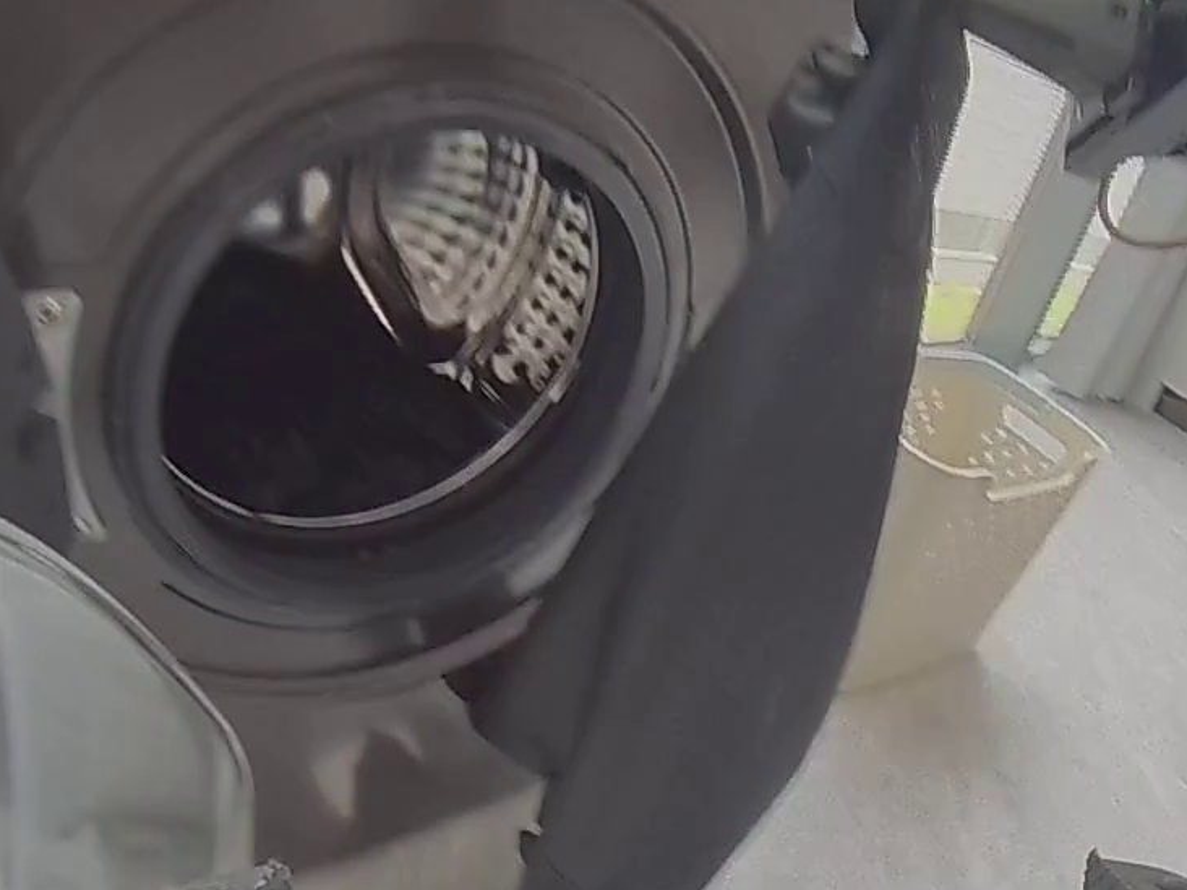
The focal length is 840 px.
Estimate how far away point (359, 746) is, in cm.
56.9
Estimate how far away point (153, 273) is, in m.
0.317
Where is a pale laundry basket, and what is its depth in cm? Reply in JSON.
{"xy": [934, 587], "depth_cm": 95.1}
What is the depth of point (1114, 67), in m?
0.229
